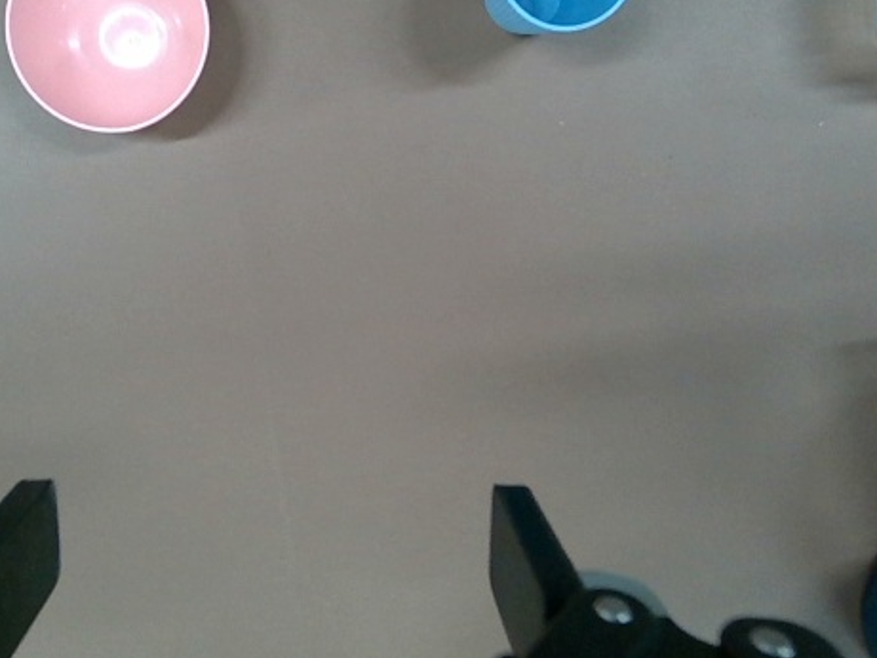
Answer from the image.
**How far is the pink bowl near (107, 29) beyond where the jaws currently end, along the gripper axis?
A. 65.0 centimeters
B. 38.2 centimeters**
B. 38.2 centimeters

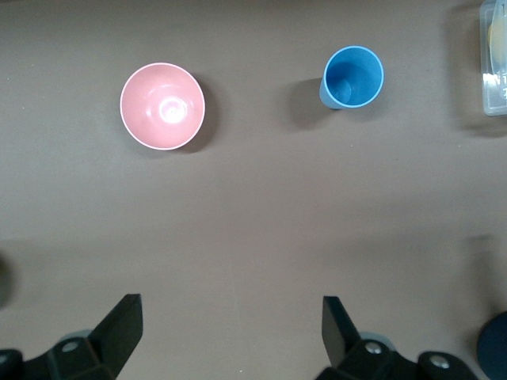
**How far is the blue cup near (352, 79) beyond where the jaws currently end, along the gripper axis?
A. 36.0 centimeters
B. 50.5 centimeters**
A. 36.0 centimeters

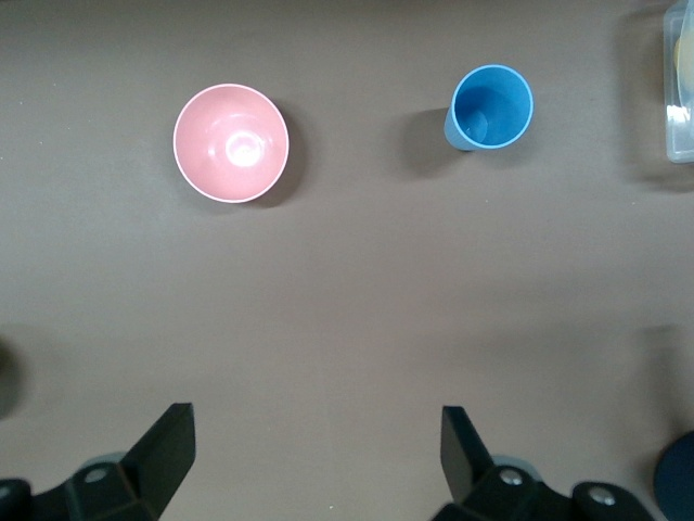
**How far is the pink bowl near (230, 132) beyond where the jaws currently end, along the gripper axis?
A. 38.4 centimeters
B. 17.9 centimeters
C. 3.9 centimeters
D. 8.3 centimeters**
A. 38.4 centimeters

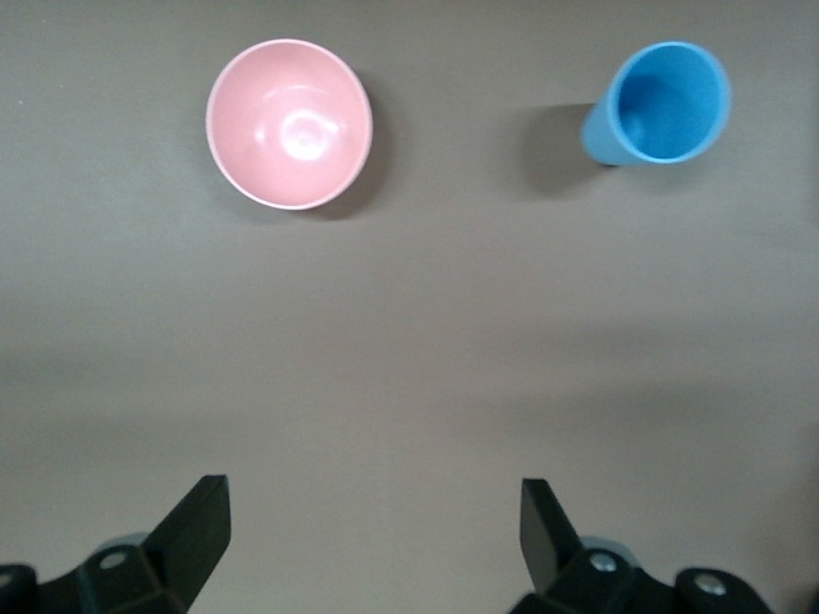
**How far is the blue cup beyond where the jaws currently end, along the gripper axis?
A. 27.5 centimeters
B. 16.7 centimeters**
A. 27.5 centimeters

